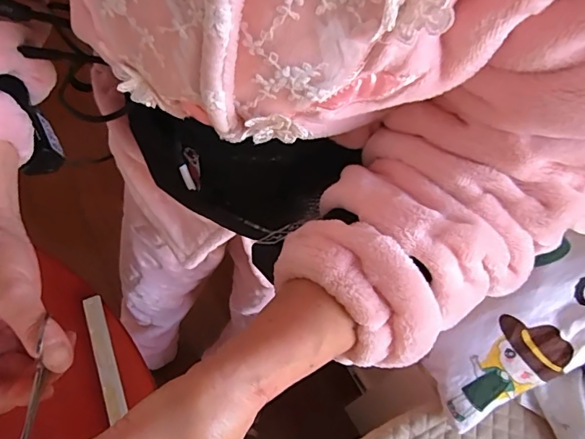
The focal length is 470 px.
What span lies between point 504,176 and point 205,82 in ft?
0.498

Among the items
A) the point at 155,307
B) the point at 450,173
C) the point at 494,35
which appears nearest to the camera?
the point at 494,35

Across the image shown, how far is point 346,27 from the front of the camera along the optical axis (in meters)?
0.180

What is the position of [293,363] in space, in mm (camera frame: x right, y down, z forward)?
(-1, 70, 222)

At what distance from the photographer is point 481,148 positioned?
0.829 feet

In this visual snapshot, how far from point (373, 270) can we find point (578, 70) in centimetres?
11.2

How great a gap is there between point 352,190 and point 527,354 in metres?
0.557

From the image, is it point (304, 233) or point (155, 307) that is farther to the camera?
point (155, 307)

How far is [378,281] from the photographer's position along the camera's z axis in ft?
0.765

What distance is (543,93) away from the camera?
0.219m

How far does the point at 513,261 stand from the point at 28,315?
0.824 feet

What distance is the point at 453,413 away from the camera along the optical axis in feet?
2.347

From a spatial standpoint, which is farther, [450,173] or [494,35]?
[450,173]

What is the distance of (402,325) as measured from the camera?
0.772 feet

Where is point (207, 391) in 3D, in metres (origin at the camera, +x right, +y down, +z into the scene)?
(-0.039, 0.078, 0.200)

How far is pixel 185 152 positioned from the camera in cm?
32.1

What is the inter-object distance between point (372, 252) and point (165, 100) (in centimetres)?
13.4

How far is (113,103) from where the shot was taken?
16.95 inches

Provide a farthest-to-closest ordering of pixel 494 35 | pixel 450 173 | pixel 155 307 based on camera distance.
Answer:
1. pixel 155 307
2. pixel 450 173
3. pixel 494 35

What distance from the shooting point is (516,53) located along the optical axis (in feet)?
0.701

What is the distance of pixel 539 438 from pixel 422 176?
0.660m

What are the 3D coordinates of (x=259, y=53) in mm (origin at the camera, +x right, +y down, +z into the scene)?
(-15, -67, 196)
